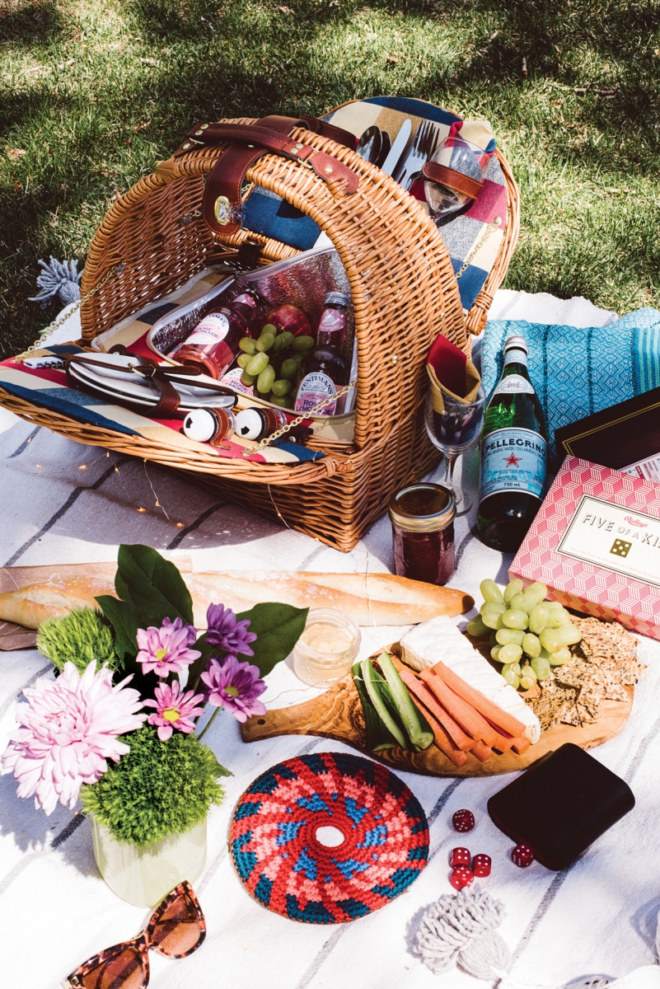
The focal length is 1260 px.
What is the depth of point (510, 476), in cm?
143.5
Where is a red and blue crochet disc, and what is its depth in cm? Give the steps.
Pixel: (342, 845)
Opposite edges: (229, 842), (427, 832)
Size in pixels = √((427 − 229)² + (842 − 832)²) = 198 px
Actual size ≈ 18.6 cm
Depth = focal length × actual size / size in pixels = 1260 × 18.6 / 198 = 118.4 cm
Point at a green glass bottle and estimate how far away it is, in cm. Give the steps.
Pixel: (511, 455)
Opposite edges: (505, 552), (521, 336)
Size in pixels = √((521 − 505)² + (552 − 336)²) = 217 px
Actual size ≈ 25.1 cm
Depth = focal length × actual size / size in pixels = 1260 × 25.1 / 217 = 145.7 cm
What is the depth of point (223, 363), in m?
1.53
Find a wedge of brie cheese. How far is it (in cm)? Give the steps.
Pixel: (465, 667)
Opposite edges: (412, 628), (540, 725)
Size in pixels = √((540 − 412)² + (725 − 628)²) = 161 px
Actual size ≈ 16.3 cm
Depth = focal length × actual size / size in pixels = 1260 × 16.3 / 161 = 127.6 cm
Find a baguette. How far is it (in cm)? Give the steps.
Pixel: (328, 594)
Opposite edges: (188, 587), (472, 602)
Size in pixels = √((472 − 188)² + (602 − 587)²) = 284 px
Actual size ≈ 31.4 cm
Depth = focal length × actual size / size in pixels = 1260 × 31.4 / 284 = 139.3 cm
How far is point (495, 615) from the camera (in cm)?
130.3
